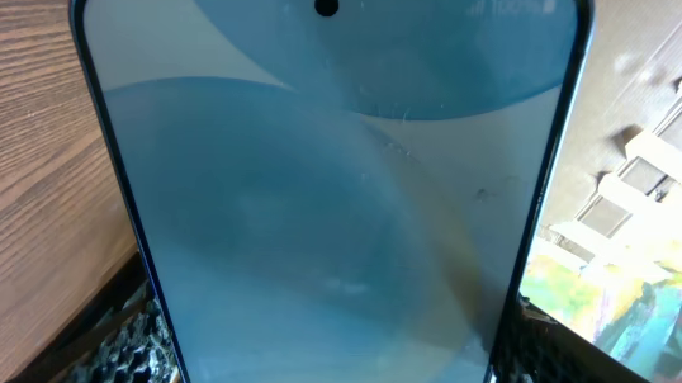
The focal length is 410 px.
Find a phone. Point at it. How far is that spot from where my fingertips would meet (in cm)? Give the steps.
Where the fingertips would meet: pixel (336, 315), depth ≈ 9.5 cm
Phone: pixel (332, 94), depth ≈ 6.4 cm
Forward = object depth - fingertip depth = 6.4 - 9.5 = -3.1 cm
Right of the fingertips ≈ 0.0 cm
Down from the fingertips ≈ -4.5 cm
Distance = √(forward² + right² + down²) = √((-3.1)² + 0.0² + (-4.5)²) = 5.5 cm
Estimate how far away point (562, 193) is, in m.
0.970
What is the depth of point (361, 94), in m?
0.064
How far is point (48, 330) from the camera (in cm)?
32.9
